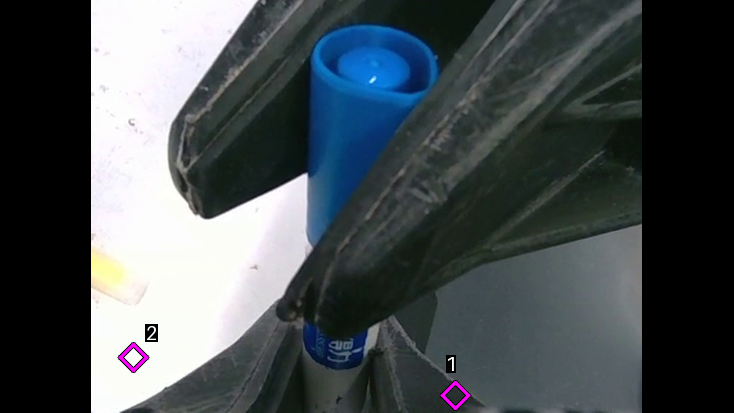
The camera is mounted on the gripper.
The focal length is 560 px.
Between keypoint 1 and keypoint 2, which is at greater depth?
keypoint 2

